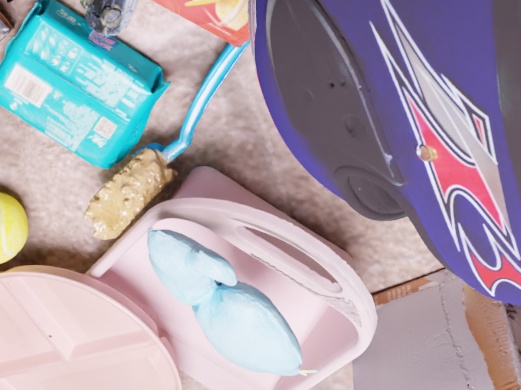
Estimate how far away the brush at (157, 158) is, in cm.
74.3
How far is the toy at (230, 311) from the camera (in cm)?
68.9
